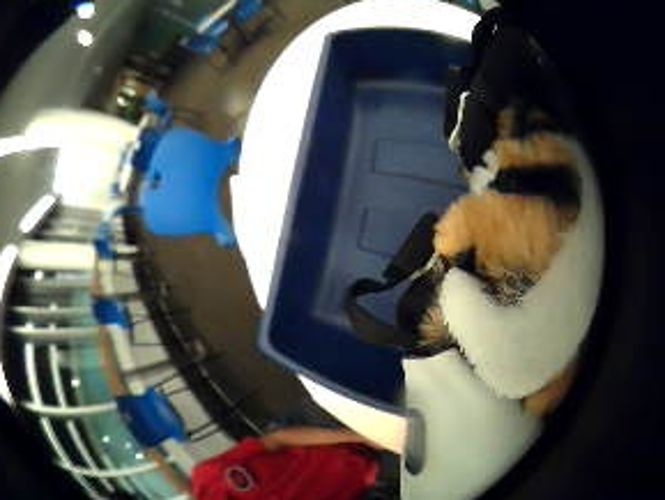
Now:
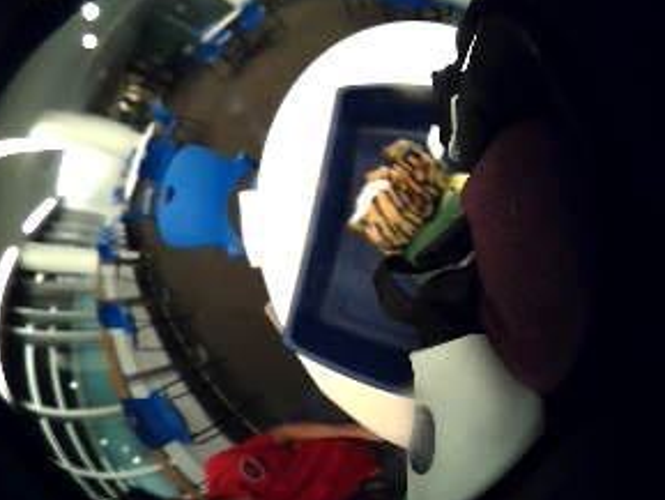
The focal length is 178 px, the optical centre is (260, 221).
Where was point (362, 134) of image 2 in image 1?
[360, 90]
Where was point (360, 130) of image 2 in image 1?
[357, 85]
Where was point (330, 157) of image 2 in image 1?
[320, 100]
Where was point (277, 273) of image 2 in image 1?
[258, 259]
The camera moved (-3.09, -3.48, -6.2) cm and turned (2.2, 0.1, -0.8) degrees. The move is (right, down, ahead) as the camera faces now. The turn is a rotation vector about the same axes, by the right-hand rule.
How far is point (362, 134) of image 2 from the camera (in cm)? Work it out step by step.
Same point in image 1: (360, 90)
Lens distortion: too large to triangulate
Depth by eye ≈ 28.9 cm
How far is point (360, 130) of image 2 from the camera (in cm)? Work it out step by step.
Same point in image 1: (357, 85)
Lens distortion: too large to triangulate
Depth by eye ≈ 29.1 cm
